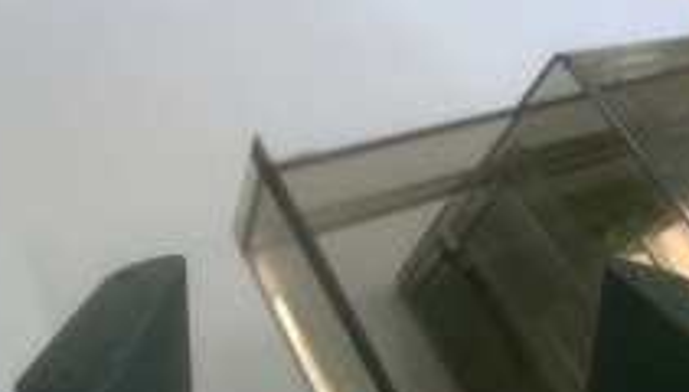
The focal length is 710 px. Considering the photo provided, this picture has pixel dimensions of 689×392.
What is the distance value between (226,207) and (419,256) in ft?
0.221

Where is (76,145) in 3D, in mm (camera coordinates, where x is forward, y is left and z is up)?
(238, 90, 17)

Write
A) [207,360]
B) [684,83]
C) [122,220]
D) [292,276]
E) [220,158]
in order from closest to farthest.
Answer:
[292,276] < [684,83] < [207,360] < [122,220] < [220,158]

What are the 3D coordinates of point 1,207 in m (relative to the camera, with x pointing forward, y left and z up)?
(0.215, 0.105, -0.004)

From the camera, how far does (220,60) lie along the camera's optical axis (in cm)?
28.4

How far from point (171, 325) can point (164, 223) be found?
0.476 ft

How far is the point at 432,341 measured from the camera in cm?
22.9

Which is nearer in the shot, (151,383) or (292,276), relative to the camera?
(151,383)

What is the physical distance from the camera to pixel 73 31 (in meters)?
0.269

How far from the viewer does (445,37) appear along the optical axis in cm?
33.9

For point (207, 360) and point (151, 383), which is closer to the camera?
point (151, 383)

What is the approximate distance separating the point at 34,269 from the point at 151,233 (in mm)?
37

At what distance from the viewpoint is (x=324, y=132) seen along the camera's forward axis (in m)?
0.277

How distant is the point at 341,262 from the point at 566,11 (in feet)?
0.723

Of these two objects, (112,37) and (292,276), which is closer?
(292,276)

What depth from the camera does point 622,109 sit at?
0.532 feet

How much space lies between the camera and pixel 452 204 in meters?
0.206

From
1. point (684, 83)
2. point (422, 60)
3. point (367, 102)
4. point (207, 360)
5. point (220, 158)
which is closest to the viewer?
point (684, 83)

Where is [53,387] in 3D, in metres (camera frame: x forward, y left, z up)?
(0.066, 0.028, -0.018)

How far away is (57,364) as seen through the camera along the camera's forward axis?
0.231 feet

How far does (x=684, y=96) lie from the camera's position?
0.589 ft

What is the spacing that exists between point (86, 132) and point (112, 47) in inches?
1.75

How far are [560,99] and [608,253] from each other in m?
0.038
